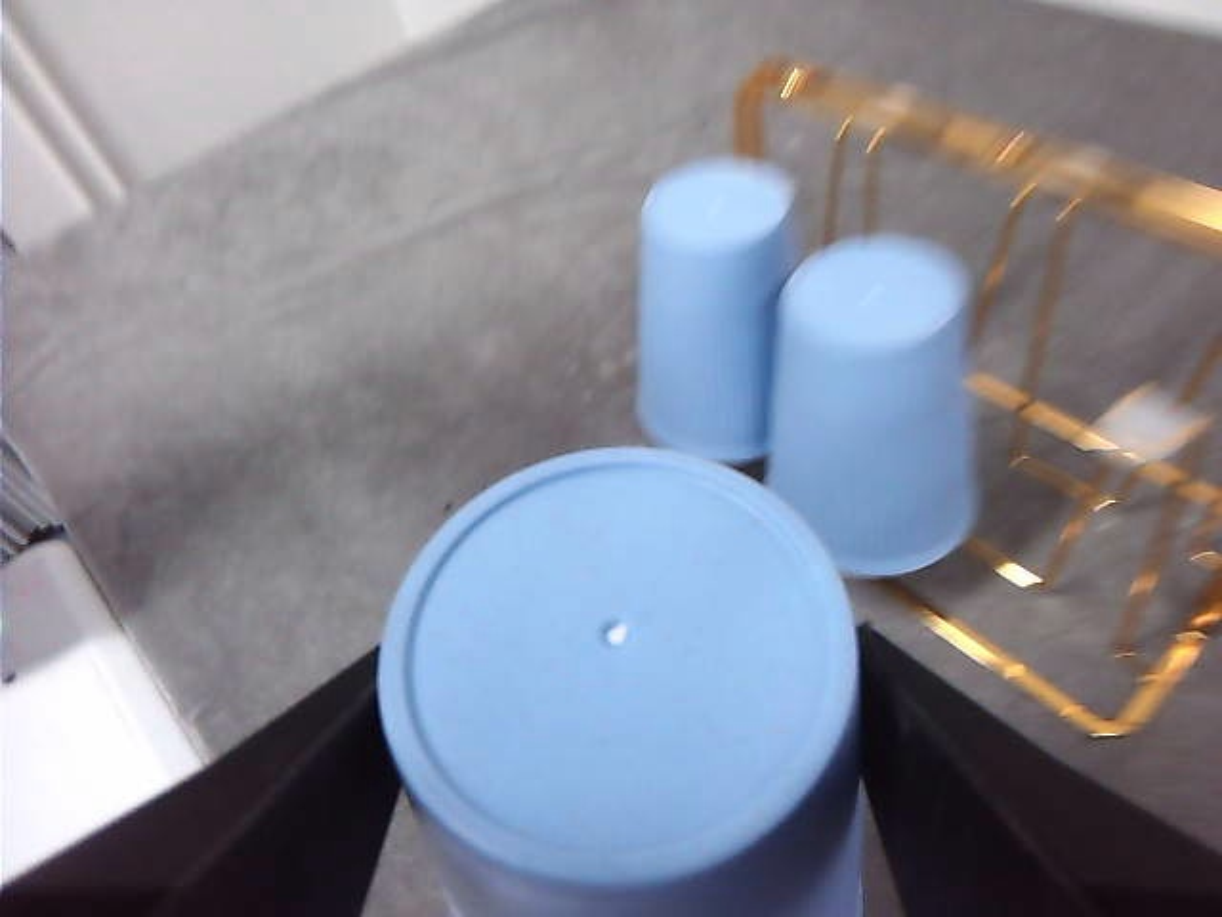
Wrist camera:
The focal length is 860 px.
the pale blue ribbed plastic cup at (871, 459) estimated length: 12 cm
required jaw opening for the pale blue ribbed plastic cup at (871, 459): 7 cm
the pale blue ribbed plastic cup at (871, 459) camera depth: 29 cm
